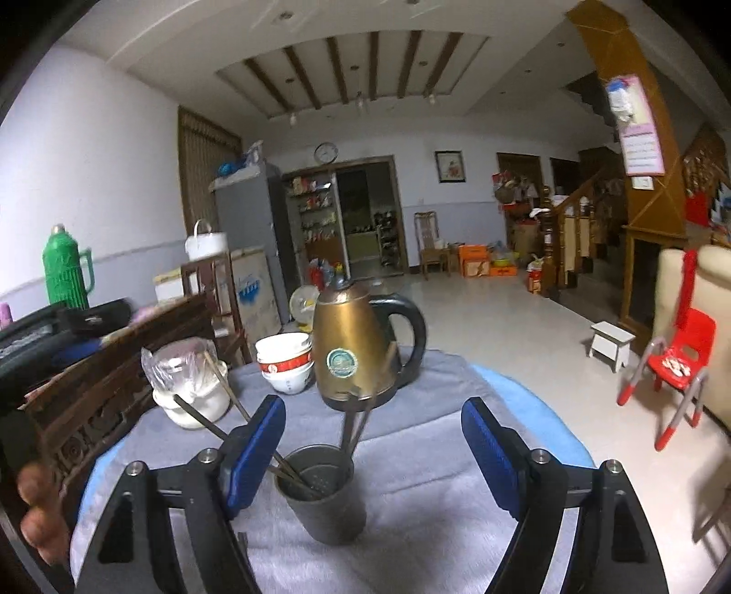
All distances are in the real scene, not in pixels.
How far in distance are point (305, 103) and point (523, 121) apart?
3786mm

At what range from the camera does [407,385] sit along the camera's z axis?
544 millimetres

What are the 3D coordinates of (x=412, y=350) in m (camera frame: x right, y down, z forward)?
(0.077, 0.052, 0.505)

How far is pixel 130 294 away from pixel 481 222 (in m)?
4.854

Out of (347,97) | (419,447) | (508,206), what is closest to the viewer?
(419,447)

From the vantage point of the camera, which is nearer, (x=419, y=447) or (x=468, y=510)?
(x=468, y=510)

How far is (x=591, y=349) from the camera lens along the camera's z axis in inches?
57.10

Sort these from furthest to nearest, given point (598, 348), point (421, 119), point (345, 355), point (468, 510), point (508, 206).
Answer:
point (508, 206) > point (421, 119) > point (598, 348) > point (345, 355) > point (468, 510)

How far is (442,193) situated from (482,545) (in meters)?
4.786

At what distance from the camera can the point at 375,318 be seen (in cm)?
47.1

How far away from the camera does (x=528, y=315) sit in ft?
7.583

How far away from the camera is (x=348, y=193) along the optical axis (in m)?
4.528

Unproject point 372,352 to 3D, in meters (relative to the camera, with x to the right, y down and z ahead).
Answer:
(0.004, 0.050, 0.467)

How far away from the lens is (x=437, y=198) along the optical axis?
167.29 inches

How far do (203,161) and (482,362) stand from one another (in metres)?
3.271

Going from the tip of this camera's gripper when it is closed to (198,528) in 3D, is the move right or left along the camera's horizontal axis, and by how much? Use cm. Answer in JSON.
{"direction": "left", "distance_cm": 4.2}

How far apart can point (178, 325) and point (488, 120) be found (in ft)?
17.408

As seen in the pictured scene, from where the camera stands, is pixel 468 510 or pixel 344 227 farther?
pixel 344 227

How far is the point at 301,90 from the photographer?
97.84 inches

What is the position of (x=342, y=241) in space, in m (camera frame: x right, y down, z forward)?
(-0.443, -1.329, 4.528)

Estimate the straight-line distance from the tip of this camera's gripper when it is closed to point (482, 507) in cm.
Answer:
26.0

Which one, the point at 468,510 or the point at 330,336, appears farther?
the point at 330,336

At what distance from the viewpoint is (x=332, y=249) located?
176.74 inches

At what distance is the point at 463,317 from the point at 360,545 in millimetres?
2429

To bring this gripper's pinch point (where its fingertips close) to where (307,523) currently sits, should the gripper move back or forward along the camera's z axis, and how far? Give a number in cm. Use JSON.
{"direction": "forward", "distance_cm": 10.4}

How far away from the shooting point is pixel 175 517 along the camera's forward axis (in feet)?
0.839

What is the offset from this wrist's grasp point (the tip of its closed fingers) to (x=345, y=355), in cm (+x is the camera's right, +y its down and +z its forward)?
(-4.0, 1.8, 32.8)
